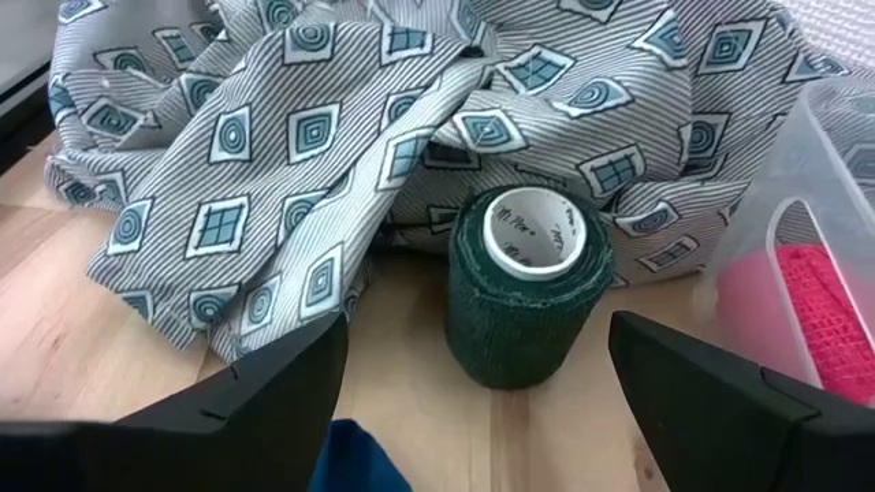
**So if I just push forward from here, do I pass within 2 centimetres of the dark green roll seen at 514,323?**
yes

